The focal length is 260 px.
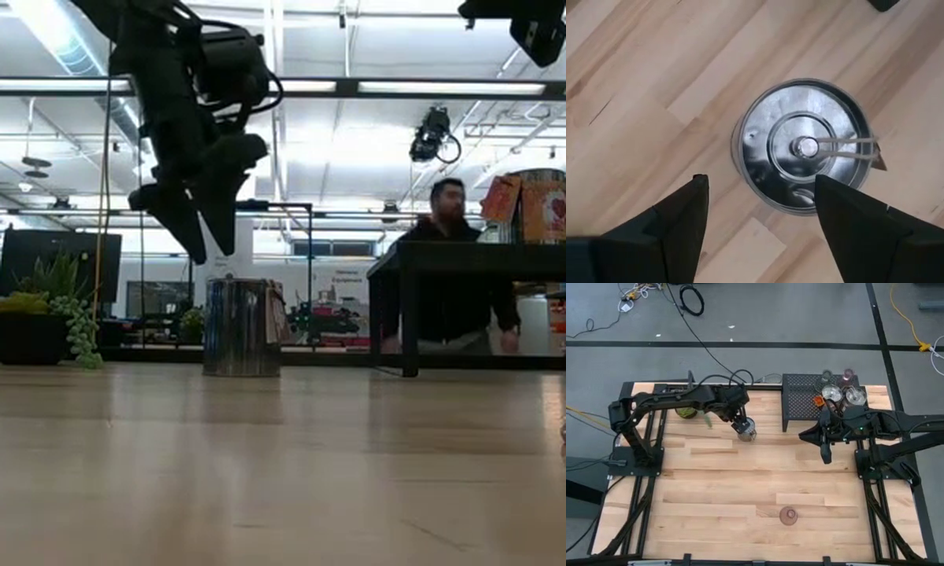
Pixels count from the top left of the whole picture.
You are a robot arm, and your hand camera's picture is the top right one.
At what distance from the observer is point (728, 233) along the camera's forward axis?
222mm

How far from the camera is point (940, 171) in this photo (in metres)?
0.249

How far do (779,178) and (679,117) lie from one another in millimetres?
118

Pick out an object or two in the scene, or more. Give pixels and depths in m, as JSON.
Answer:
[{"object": "silver holder", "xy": [805, 145], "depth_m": 0.139}]

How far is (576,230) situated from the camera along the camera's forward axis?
0.671 ft

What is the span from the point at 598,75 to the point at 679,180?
0.113 meters

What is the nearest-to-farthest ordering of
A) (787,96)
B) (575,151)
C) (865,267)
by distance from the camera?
(865,267) → (787,96) → (575,151)

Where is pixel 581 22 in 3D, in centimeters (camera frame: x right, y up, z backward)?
(-14.8, 10.2, -20.8)

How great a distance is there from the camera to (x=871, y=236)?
70mm

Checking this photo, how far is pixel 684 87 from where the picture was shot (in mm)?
219

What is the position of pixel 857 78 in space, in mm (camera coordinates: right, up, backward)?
(94, 58, -240)

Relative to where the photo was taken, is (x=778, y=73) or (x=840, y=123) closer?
(x=840, y=123)

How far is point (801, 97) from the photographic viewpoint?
0.465ft

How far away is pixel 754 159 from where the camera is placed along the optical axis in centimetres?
13.8

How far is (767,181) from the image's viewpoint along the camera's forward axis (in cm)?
13.9

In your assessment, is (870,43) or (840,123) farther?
(870,43)

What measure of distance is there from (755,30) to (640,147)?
144 mm

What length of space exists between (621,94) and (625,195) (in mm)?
87
